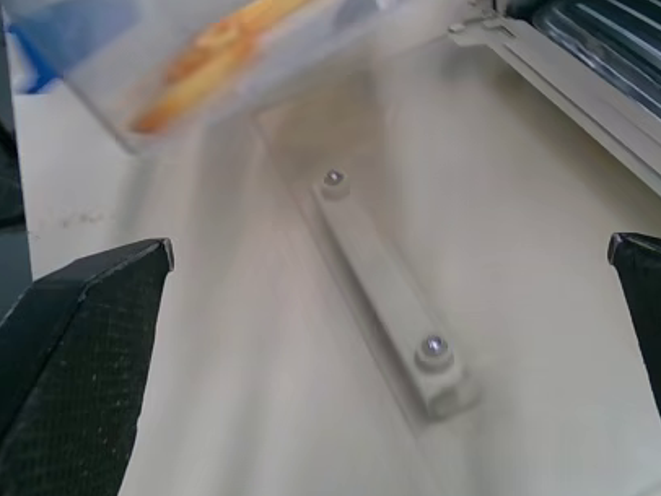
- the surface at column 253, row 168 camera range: 0.35 meters.
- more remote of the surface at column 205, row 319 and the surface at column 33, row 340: The surface at column 205, row 319.
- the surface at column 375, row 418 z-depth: 0.24 meters.
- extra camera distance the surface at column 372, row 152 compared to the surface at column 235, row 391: 0.07 meters.
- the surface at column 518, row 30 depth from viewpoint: 0.33 meters.
